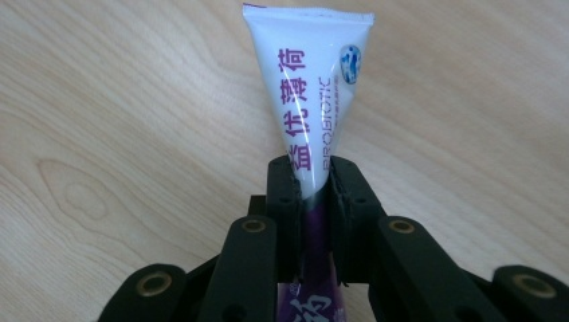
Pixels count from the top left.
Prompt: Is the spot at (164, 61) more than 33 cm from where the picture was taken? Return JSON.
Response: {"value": false}

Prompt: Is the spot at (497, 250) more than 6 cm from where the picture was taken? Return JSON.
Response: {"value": true}

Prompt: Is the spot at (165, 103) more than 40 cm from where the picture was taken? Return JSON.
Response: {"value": false}

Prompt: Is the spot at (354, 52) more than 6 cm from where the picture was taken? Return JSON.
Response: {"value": true}

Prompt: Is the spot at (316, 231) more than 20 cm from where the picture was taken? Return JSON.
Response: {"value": false}

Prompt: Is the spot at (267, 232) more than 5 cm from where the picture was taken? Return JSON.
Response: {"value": true}

